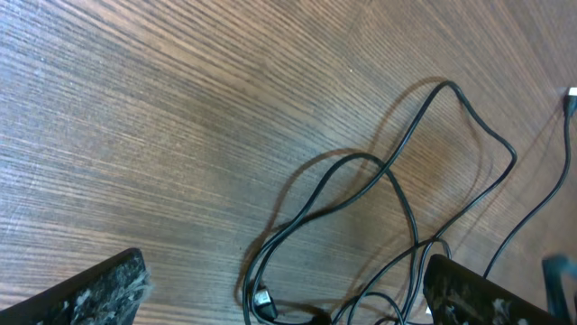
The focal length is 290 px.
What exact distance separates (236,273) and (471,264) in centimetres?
27.0

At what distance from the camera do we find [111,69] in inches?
4.73

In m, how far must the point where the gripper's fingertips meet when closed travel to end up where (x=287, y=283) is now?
0.12

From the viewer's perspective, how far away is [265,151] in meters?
0.16

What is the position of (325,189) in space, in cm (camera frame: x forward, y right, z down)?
(19.2, 2.4, 1.7)

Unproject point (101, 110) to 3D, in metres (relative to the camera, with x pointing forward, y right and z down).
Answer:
(0.123, -0.080, -0.023)

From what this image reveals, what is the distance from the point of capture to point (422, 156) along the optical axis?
223mm

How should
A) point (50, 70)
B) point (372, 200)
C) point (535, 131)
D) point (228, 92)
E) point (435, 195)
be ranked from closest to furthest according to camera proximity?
1. point (50, 70)
2. point (228, 92)
3. point (372, 200)
4. point (435, 195)
5. point (535, 131)

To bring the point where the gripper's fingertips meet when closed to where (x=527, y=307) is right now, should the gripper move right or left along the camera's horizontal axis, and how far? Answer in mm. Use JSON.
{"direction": "right", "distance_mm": 52}

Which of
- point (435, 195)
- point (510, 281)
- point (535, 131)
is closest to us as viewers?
point (435, 195)

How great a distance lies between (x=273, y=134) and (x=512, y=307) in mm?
124

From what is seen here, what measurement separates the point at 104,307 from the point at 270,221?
0.368 ft

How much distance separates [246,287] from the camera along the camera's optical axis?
0.19m

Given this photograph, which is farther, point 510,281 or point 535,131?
point 510,281

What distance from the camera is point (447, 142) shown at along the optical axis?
0.23 meters

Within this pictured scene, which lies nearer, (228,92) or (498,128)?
(228,92)

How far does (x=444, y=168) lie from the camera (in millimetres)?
239

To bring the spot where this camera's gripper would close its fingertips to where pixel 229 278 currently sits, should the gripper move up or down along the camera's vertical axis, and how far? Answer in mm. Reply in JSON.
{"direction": "down", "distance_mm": 38}

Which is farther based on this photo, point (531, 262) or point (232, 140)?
point (531, 262)

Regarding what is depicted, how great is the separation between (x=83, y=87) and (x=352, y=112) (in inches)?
5.45

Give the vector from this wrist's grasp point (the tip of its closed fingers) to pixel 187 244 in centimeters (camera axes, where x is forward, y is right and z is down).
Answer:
(6.6, -5.5, 1.1)

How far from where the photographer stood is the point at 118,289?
0.262 ft

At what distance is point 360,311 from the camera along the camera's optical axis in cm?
25.4

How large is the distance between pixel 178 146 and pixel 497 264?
0.39 m

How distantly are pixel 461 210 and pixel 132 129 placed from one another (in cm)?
27.7

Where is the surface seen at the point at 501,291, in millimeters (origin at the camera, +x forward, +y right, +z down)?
(68, 50, 30)

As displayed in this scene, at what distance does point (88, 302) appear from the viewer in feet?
0.23
